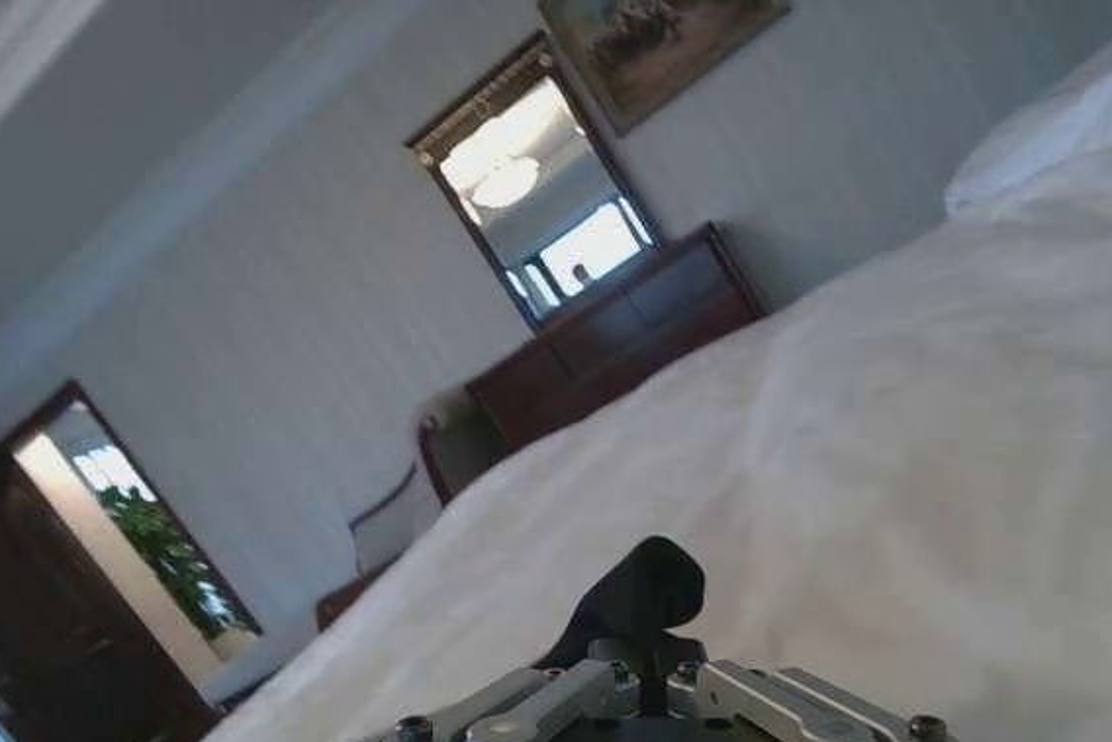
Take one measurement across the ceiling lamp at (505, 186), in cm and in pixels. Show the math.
Real size ≈ 28.2 cm
Edges: (486, 206), (533, 159)
Size in the image = √((533 − 486)² + (206 − 159)²) = 66 px
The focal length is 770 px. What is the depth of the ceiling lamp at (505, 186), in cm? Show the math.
Depth = focal length × real size / size in the image = 770 × 28.2 / 66 = 329.0 cm
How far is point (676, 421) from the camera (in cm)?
77.9
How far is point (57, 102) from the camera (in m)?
2.658
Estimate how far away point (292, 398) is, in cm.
381.2
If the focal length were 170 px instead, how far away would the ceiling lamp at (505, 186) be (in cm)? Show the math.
Depth = focal length × real size / size in the image = 170 × 28.2 / 66 = 72.6 cm
